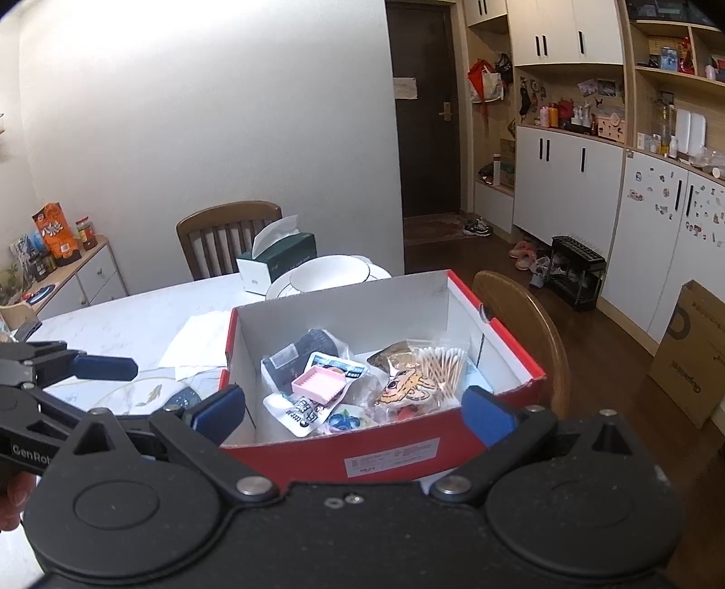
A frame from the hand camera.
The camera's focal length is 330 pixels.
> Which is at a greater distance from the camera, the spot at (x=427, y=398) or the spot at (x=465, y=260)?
the spot at (x=465, y=260)
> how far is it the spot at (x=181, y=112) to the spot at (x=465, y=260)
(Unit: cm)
204 cm
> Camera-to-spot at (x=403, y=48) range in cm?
224 cm
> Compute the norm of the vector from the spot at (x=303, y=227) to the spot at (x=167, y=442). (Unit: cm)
135 cm
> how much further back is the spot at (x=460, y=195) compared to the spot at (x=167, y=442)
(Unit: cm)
300 cm
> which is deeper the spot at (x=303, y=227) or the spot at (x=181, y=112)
the spot at (x=303, y=227)
